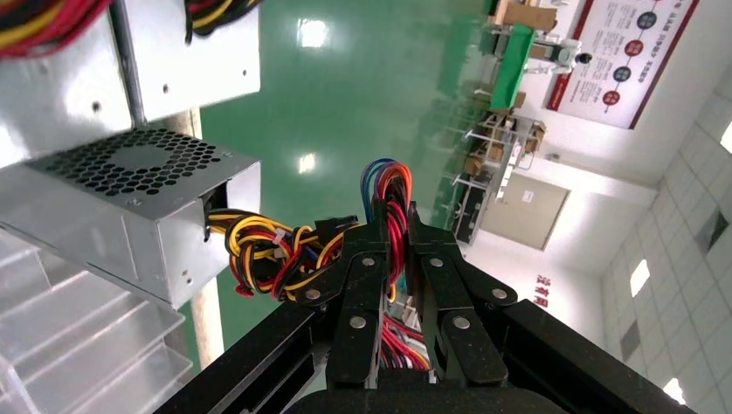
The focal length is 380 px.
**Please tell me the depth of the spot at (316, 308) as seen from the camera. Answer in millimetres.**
About 98 millimetres

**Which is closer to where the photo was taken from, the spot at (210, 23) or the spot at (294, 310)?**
The spot at (294, 310)

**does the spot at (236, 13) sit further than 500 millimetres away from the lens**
Nope

